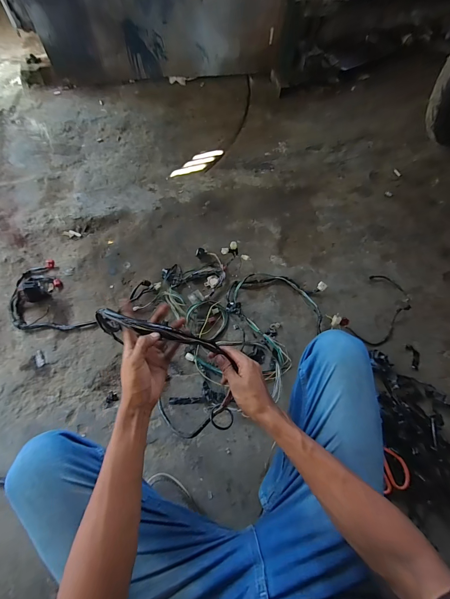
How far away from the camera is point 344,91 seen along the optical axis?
1.402 meters

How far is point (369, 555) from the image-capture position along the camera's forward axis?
0.363m

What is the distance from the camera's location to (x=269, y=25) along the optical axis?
1276mm

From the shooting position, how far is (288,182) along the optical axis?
116.9 cm

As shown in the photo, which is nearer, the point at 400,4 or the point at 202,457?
the point at 202,457

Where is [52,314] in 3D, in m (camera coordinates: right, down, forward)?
(-0.575, 0.049, 0.899)

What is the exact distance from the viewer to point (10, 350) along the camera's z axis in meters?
0.849

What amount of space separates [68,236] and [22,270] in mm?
201

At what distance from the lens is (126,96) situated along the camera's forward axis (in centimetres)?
138.0

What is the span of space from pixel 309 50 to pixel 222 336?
145.3 cm

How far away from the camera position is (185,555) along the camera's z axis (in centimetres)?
41.5

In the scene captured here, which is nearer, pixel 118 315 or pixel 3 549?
pixel 118 315

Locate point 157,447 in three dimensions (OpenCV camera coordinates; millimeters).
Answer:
(-178, 393, 717)

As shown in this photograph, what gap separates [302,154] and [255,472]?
1258mm

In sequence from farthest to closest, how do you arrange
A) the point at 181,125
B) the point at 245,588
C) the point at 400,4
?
the point at 400,4, the point at 181,125, the point at 245,588

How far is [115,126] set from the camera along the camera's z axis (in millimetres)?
1296

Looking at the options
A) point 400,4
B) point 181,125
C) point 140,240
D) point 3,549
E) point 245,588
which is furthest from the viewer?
point 400,4

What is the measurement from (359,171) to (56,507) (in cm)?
144.4

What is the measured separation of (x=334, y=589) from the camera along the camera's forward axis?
380 millimetres

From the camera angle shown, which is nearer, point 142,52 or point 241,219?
point 241,219

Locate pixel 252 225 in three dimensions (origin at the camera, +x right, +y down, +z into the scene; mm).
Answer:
(106, -290, 1057)

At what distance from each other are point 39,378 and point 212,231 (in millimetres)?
747

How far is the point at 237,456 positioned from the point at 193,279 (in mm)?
554
